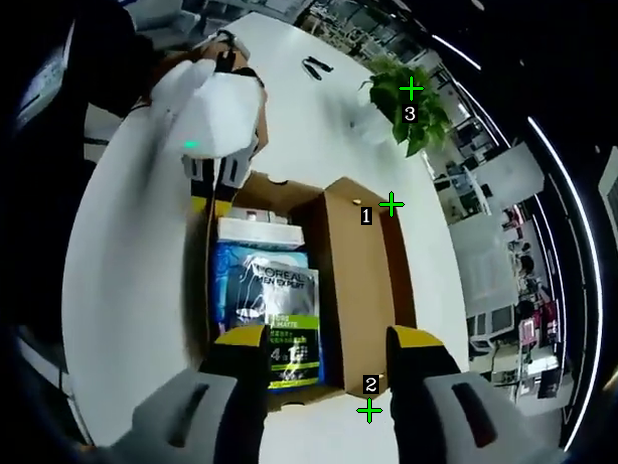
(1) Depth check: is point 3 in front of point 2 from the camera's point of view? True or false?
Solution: False
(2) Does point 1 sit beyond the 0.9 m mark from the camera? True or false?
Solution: False
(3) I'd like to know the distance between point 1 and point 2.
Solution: 0.437 m
